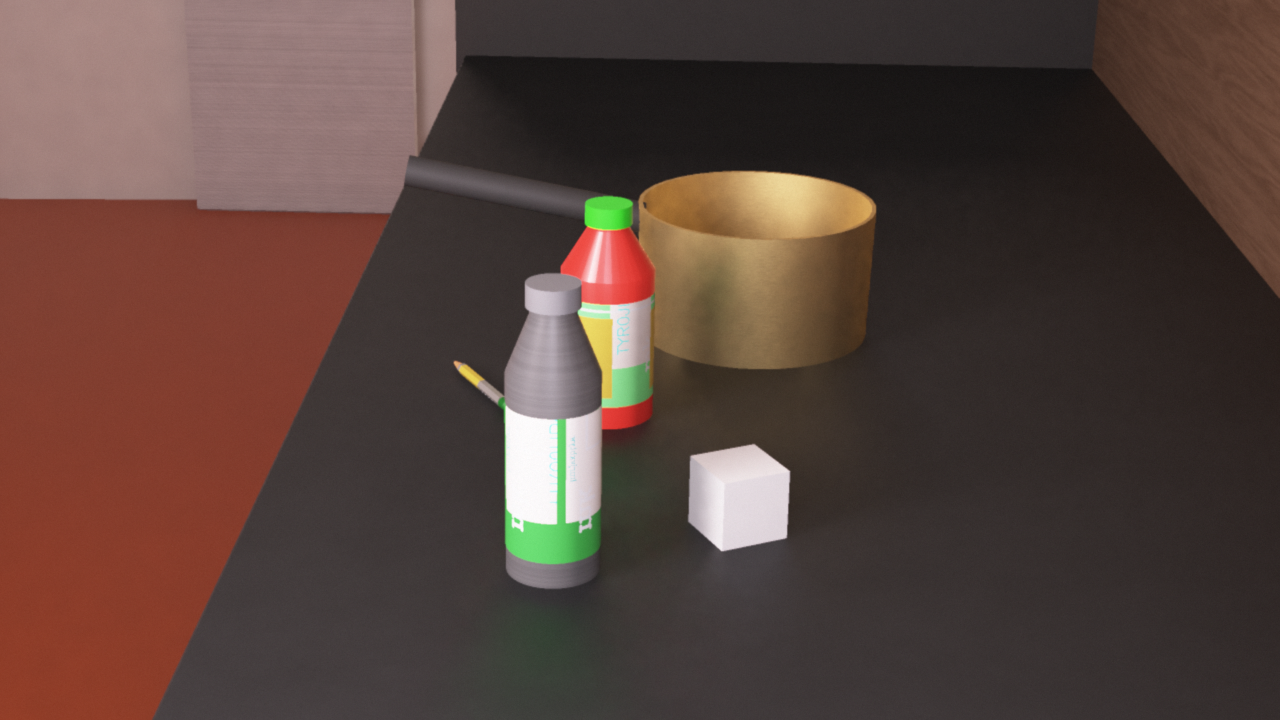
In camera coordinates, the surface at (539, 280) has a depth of 3.5 ft.
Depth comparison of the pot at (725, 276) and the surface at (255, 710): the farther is the pot at (725, 276).
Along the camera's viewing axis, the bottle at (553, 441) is 3.5 ft out.
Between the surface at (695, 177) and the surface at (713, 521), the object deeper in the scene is the surface at (695, 177).
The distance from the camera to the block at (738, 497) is 3.7 ft.
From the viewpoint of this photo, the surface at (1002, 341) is 4.8 ft away.
